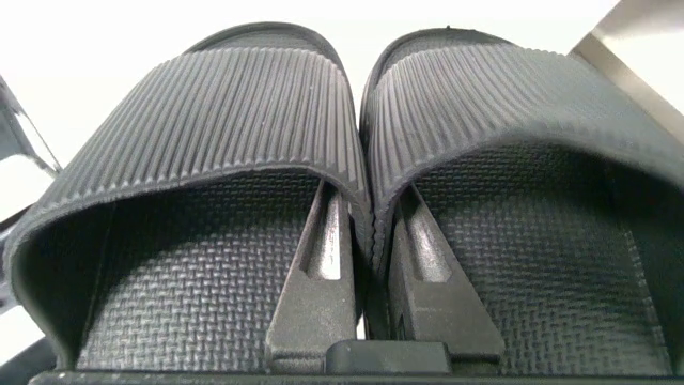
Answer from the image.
### Is the camera more than 200 millimetres away from the spot at (x=561, y=179)? Format: JSON
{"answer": false}

### How far is the spot at (x=182, y=206) from where the picture was taken (mm)? Format: JSON
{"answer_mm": 98}

### what depth is the spot at (x=563, y=179) at
I need it in mm. Format: JSON
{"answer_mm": 117}

### Please give distance of the spot at (x=182, y=206) from the spot at (x=554, y=209). I need it in mm. Format: JSON
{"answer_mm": 116}

